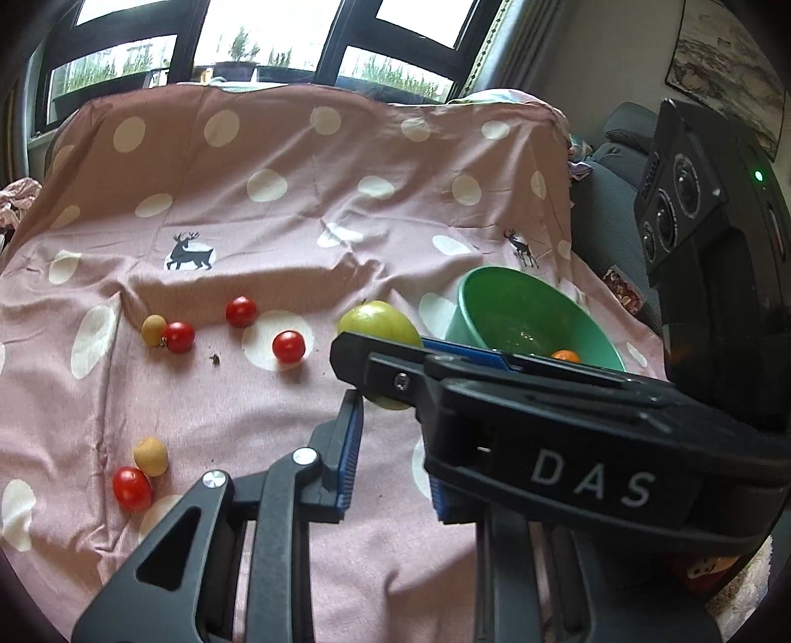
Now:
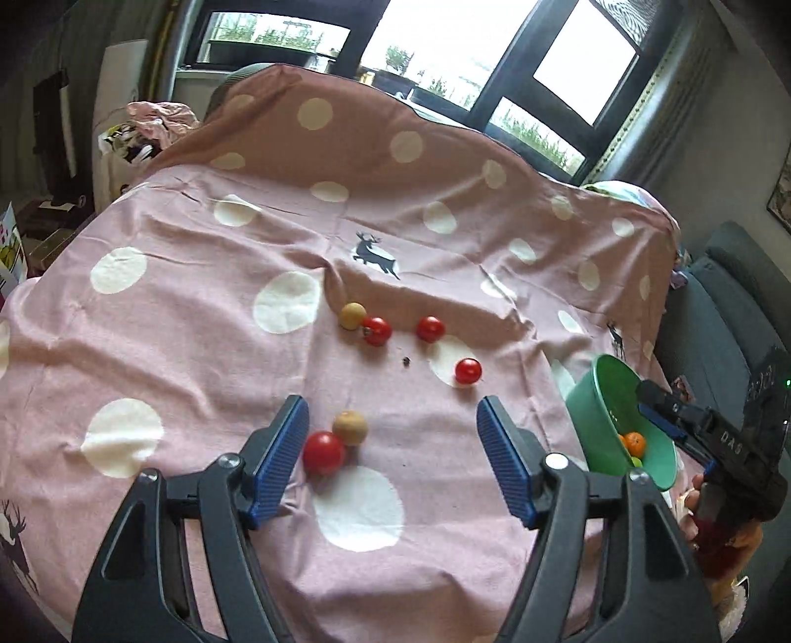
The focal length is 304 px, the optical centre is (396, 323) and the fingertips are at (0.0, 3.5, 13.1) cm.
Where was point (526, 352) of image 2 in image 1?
[369, 299]
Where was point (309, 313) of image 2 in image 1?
[101, 346]
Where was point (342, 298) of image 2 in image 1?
[143, 315]
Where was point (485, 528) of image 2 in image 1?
[336, 546]
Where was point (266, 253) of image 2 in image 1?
[81, 298]
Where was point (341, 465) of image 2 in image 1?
[150, 499]
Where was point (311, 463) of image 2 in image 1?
[123, 502]
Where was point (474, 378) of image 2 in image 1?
[298, 352]
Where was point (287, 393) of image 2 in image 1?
[85, 437]
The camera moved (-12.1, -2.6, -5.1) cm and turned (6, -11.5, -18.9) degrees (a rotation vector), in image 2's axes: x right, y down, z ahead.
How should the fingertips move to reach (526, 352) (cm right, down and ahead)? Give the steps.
In image 1: (369, 299)
Lens distortion: too large to triangulate
Depth by eye ≈ 34.4 cm
Right of the camera ≈ 15.7 cm
Down from the camera ≈ 3.5 cm
Offset = (right, down, depth) - fingertips = (15.7, 3.5, 34.4) - (0.0, 3.5, 13.1) = (15.7, 0.0, 21.3) cm
Between the fingers? no
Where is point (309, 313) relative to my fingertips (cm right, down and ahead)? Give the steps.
In image 1: (101, 346)
Lens distortion: too large to triangulate
Depth by eye ≈ 25.0 cm
Right of the camera ≈ -7.4 cm
Down from the camera ≈ -0.9 cm
Offset = (right, down, depth) - fingertips = (-7.4, -0.9, 25.0) - (0.0, 3.5, 13.1) = (-7.4, -4.4, 11.9) cm
Between the fingers? no
